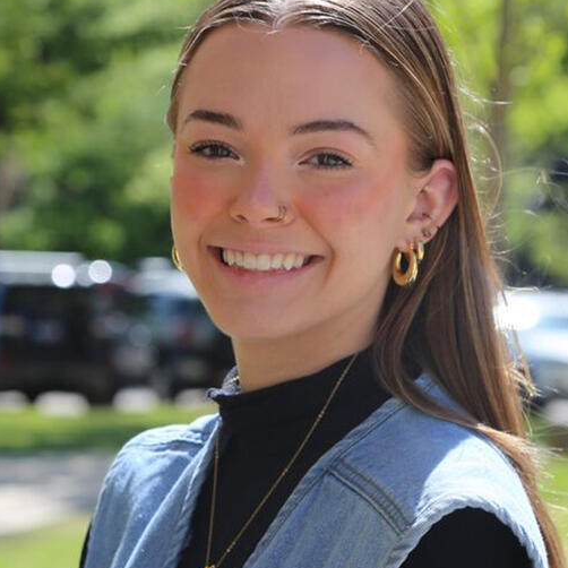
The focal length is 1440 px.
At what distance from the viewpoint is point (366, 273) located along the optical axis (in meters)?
1.87

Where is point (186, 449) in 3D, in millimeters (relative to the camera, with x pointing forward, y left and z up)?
(2166, 146, -248)

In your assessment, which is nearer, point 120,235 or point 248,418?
point 248,418

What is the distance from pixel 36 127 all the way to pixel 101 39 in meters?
4.29

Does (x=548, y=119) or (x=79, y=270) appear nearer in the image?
(x=548, y=119)

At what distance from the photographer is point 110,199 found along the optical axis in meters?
36.6

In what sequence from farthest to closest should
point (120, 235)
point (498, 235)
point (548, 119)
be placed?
1. point (120, 235)
2. point (548, 119)
3. point (498, 235)

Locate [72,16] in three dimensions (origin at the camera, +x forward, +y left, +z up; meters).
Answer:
(21.88, 3.19, 4.05)

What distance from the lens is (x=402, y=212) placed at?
1.88m

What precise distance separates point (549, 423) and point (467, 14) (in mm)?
5325

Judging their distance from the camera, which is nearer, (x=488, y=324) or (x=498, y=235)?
(x=488, y=324)

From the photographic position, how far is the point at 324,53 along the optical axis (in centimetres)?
179

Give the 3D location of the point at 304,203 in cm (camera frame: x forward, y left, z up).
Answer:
(180, -3, 10)

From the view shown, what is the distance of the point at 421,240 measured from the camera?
1928 millimetres

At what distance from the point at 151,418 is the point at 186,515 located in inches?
603

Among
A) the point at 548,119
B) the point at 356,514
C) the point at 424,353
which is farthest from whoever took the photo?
the point at 548,119

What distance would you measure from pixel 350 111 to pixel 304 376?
35 cm

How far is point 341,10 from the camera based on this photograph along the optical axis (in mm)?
1822

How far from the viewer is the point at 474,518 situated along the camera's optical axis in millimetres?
1572

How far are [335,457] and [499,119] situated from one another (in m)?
5.90

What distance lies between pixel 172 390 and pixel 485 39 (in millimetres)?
13249

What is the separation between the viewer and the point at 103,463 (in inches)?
499

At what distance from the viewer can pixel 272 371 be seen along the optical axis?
6.30 ft
